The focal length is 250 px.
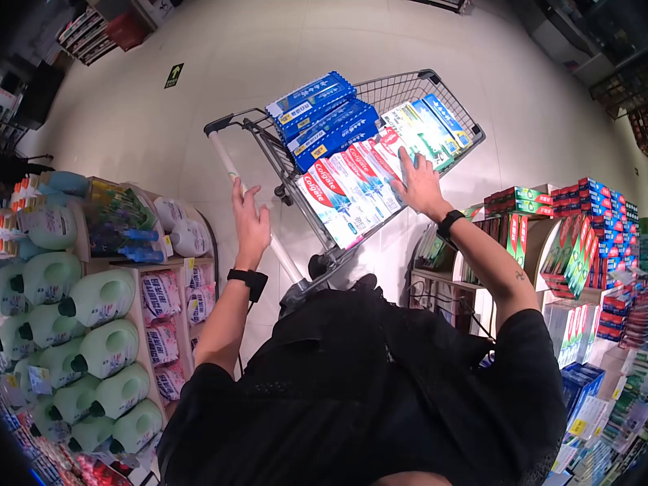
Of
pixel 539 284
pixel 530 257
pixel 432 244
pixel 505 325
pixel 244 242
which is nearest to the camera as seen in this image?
pixel 505 325

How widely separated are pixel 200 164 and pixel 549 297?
2.05 meters

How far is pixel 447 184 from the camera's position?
5.336 ft

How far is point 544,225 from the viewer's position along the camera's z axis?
75.1cm

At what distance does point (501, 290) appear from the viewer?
33.1 centimetres

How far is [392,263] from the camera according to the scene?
5.063ft

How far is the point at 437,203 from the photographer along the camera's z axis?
497 millimetres

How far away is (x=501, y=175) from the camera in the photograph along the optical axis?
5.172 feet

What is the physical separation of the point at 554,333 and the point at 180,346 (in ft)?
5.12

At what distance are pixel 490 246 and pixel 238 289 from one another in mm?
485

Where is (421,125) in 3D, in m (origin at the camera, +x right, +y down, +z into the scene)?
(0.329, -0.400, 0.733)

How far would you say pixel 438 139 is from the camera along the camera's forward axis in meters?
0.73

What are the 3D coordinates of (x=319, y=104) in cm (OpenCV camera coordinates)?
(-1.4, -37.4, 59.6)

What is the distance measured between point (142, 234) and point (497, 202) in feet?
4.80

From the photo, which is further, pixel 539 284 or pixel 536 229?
pixel 536 229

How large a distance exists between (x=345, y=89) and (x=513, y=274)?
0.61 m

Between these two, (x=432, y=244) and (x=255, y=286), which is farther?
(x=432, y=244)

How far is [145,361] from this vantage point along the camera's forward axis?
2.379 ft

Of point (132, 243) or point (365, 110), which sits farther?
point (132, 243)

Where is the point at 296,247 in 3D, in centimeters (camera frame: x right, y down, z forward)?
(-16.2, 2.8, 148.0)

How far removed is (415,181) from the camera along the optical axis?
53.2 cm

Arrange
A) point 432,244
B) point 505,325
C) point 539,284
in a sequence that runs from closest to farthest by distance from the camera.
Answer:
point 505,325 < point 539,284 < point 432,244

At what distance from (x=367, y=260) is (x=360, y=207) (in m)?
1.05
